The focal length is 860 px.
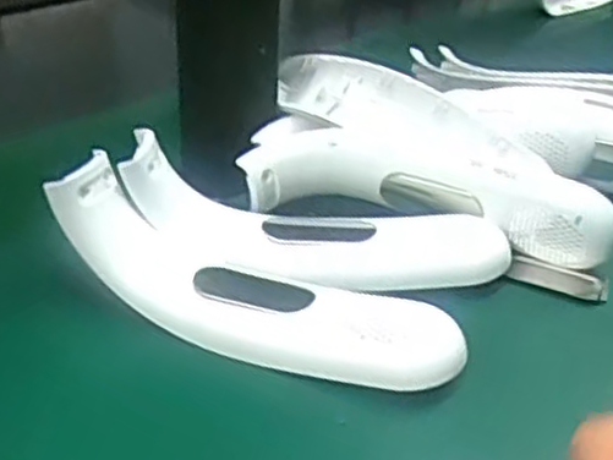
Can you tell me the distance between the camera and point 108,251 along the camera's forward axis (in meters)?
0.406

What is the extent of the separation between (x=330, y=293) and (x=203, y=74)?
0.525ft

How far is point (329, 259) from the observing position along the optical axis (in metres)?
0.434

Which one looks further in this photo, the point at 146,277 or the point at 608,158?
the point at 608,158

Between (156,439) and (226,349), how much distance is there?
0.195 feet

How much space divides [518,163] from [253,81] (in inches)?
6.05

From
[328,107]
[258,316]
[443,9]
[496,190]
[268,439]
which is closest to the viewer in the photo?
[268,439]

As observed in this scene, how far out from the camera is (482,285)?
17.15 inches

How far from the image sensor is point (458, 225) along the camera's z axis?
1.519 feet

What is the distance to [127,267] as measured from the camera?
15.96 inches

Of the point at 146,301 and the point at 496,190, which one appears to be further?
the point at 496,190

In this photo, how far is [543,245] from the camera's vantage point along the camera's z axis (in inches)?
18.21

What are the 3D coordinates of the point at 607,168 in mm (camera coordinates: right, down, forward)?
(186, -38, 534)

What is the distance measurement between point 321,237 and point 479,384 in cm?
11.7

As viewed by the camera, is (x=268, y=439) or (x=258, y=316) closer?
(x=268, y=439)

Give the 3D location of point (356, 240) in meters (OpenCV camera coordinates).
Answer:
(0.026, 0.005, 0.445)

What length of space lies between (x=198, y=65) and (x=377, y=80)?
4.24 inches

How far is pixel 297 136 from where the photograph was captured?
504 mm

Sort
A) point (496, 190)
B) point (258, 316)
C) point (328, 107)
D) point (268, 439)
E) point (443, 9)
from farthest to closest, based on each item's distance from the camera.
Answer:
point (443, 9), point (328, 107), point (496, 190), point (258, 316), point (268, 439)

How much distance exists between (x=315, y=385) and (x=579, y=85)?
30.7cm

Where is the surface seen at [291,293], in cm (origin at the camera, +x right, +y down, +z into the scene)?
(-0.7, 2.9, 40.4)

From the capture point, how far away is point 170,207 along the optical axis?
0.439m

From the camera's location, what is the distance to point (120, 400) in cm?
35.8
